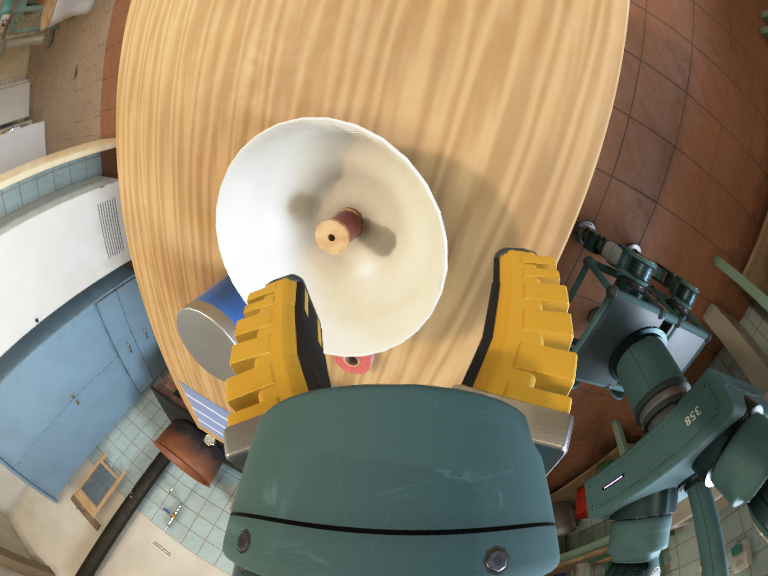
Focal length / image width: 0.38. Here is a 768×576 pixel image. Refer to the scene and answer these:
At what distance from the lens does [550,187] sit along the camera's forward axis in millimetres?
220

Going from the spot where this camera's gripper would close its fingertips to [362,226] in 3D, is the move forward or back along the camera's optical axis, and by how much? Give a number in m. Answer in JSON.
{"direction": "forward", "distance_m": 0.159}

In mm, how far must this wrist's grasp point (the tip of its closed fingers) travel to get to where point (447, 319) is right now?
207

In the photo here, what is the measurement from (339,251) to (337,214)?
3.8 cm

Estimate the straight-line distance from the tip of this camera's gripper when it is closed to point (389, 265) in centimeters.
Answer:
17.0

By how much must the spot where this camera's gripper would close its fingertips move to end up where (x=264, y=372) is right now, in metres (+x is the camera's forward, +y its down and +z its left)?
(-0.043, 0.017, 0.040)

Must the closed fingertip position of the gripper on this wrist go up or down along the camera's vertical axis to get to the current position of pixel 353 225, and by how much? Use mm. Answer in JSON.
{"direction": "up", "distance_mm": 62}

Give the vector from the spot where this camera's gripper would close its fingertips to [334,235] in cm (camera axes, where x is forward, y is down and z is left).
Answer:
(12.6, -5.1, 4.9)

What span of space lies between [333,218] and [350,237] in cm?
2.3

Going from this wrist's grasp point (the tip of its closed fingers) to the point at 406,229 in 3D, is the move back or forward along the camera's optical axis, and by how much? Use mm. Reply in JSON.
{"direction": "forward", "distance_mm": 144}

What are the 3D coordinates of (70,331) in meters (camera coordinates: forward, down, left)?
(1.160, 0.299, 2.154)

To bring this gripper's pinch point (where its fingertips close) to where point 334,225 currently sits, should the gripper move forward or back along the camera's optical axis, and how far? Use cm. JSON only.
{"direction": "forward", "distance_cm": 12.2}

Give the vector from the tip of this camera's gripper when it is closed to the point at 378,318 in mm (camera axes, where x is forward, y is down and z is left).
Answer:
(159, 23, 12)

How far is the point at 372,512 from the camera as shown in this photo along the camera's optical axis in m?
0.029

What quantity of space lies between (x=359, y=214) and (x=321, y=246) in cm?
5.0

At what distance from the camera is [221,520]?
4.653ft

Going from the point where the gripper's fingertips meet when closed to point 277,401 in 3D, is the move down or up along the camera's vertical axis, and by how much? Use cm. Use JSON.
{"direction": "down", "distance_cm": 2.2}

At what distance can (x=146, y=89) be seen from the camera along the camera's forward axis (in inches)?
9.95

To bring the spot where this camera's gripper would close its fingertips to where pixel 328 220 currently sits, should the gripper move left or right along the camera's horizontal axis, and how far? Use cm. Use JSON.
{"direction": "left", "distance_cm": 5.3}

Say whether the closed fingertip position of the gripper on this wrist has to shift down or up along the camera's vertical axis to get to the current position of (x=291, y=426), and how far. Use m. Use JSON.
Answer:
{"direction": "down", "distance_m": 0.017}
